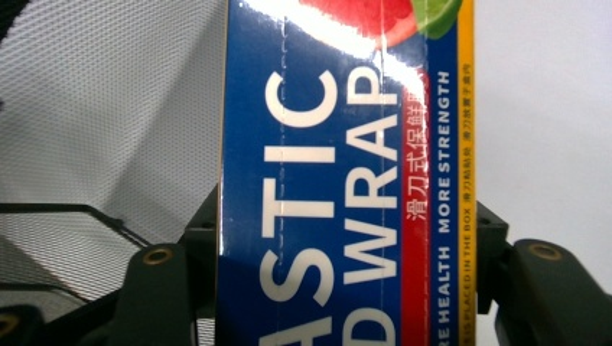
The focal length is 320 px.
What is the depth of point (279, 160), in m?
0.068
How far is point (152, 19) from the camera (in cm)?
28.8
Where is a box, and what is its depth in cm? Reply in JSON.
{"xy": [347, 235], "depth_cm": 6.6}
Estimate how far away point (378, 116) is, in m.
0.067
